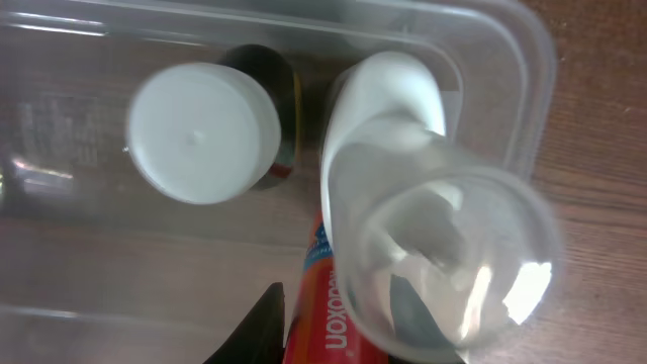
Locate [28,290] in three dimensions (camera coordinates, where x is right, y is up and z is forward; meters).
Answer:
(-0.192, -0.072, 0.214)

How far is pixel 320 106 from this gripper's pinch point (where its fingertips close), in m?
0.11

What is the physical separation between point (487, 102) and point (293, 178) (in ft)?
0.38

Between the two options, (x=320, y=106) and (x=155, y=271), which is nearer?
(x=320, y=106)

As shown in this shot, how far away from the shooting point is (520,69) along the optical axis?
0.569 feet

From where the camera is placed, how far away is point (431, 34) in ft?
0.56

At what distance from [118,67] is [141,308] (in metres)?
0.15

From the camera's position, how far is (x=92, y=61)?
6.83 inches

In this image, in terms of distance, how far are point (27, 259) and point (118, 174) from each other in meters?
0.09

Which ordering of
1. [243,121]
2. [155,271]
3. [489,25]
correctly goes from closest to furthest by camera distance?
[243,121] < [489,25] < [155,271]

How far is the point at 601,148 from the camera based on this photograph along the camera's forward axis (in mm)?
184

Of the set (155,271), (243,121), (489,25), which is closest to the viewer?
(243,121)

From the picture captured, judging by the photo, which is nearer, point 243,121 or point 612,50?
point 243,121

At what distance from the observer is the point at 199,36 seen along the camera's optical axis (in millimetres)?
170

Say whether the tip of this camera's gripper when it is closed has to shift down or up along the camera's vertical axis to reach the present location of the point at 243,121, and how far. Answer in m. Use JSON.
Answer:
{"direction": "up", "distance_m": 0.047}

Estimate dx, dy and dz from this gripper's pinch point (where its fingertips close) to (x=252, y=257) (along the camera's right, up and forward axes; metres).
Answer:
(-0.043, -0.013, 0.111)

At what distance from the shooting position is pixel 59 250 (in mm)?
206

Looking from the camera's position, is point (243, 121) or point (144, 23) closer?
point (243, 121)

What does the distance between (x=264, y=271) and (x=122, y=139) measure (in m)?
0.11

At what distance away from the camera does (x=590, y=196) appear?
19.2cm

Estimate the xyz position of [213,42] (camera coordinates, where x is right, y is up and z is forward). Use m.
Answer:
(-0.056, 0.072, 0.171)

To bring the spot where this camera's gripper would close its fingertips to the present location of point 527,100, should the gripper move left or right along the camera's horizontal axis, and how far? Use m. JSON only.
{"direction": "right", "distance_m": 0.113}

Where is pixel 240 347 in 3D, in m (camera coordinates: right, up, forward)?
(-0.015, -0.031, 0.061)

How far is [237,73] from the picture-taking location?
0.227 ft

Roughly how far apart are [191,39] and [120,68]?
0.04 meters

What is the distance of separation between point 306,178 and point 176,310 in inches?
5.01

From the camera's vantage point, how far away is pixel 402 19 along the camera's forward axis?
0.549 ft
